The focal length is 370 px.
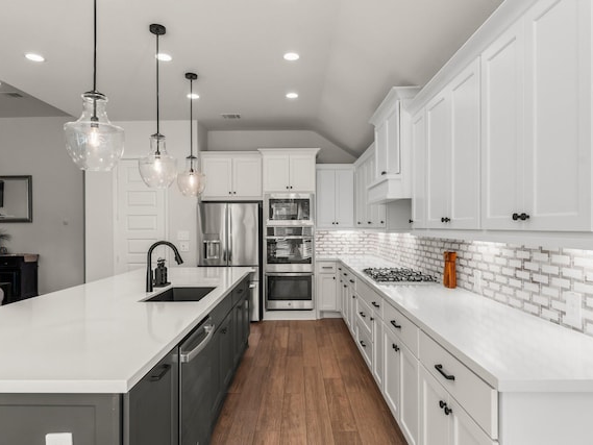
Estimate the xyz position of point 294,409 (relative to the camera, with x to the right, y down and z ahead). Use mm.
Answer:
(-17, 1411, 2773)

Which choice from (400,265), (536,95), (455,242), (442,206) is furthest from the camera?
(400,265)

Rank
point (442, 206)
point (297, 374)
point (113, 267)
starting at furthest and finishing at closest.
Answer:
point (113, 267), point (297, 374), point (442, 206)

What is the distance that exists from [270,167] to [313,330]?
2369mm

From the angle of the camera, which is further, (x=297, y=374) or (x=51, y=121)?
(x=51, y=121)

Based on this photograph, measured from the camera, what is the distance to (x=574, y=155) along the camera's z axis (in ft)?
3.97

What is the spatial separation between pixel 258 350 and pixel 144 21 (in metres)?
3.29

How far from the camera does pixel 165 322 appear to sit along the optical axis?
1.76 meters

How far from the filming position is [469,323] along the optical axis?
181cm

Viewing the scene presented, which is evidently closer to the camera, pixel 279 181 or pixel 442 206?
pixel 442 206

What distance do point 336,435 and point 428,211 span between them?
1631 millimetres

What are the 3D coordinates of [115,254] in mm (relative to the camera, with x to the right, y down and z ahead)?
(-2614, 466, 5240)

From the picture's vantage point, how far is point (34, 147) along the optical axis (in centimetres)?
590

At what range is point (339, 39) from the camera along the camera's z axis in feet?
9.86

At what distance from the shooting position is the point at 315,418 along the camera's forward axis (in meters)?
2.64

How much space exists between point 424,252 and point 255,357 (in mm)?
2031

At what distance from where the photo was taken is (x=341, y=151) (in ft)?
20.2

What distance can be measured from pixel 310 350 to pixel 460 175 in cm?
272

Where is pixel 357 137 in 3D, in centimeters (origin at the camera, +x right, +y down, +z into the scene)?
(85, -118, 508)

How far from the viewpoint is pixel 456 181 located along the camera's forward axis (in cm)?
212

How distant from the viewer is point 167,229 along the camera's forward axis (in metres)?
5.27

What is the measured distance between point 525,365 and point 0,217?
7.22 m
